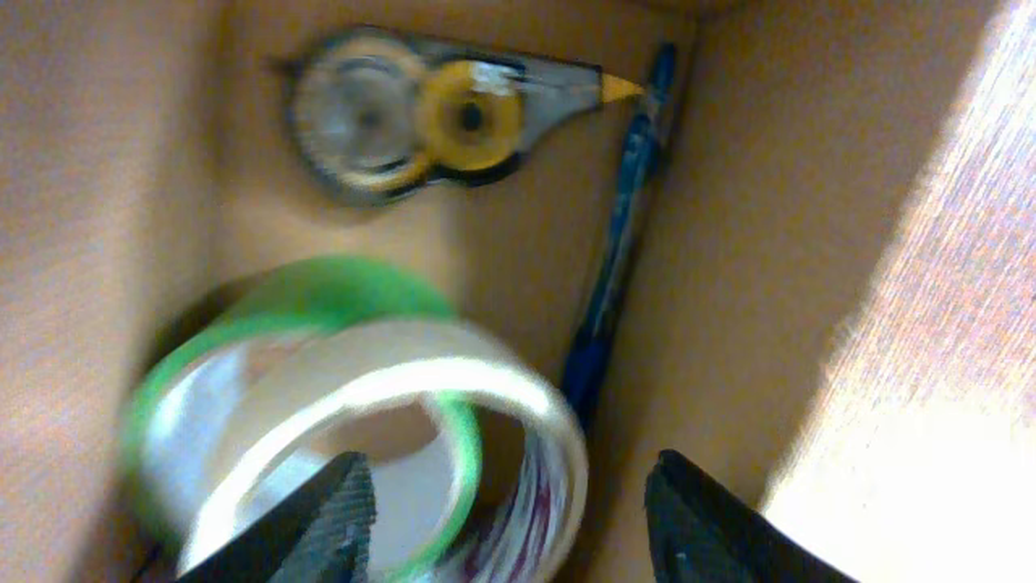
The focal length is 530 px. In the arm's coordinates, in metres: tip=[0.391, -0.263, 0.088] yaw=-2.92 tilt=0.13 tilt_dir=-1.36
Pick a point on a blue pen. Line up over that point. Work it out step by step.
Blue pen: at (641, 144)
Spot straight below the gripper: (515, 384)
Error right in the image ≈ 0.037 m
Error up in the image ≈ 0.054 m
Image right, in the arm's axes = (cos(yaw), sin(yaw)) = (cos(-2.92), sin(-2.92)) = (-0.976, -0.220)
Image up, in the arm's axes = (-sin(yaw), cos(yaw)) = (0.220, -0.976)
Move = error right * image right + error up * image up = 0.037 * (-0.976, -0.220) + 0.054 * (0.220, -0.976) = (-0.024, -0.061) m
Goal = tip + move = (0.391, -0.263) + (-0.024, -0.061) = (0.367, -0.324) m
Length of the move = sqrt((-0.024)^2 + (-0.061)^2) = 0.066 m
Lined up before moving (within 0.02 m)? 0.066 >= 0.02, so no
